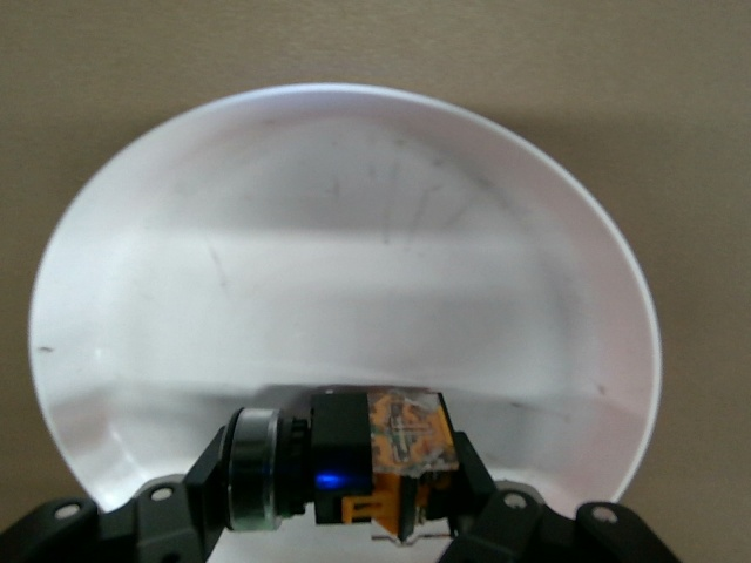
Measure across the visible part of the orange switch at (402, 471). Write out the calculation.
Physical size ≈ 4.1 cm
Edges: (388, 531), (422, 391)
Apparent size = √((422 − 388)² + (531 − 391)²) = 144 px
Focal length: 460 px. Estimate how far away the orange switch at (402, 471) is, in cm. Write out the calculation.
Depth = focal length × physical size / apparent size = 460 × 4.1 / 144 = 13.1 cm
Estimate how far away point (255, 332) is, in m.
0.15
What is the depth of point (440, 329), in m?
0.14
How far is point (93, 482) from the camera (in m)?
0.15
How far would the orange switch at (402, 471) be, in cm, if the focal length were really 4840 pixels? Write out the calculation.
Depth = focal length × physical size / apparent size = 4840 × 4.1 / 144 = 137.8 cm
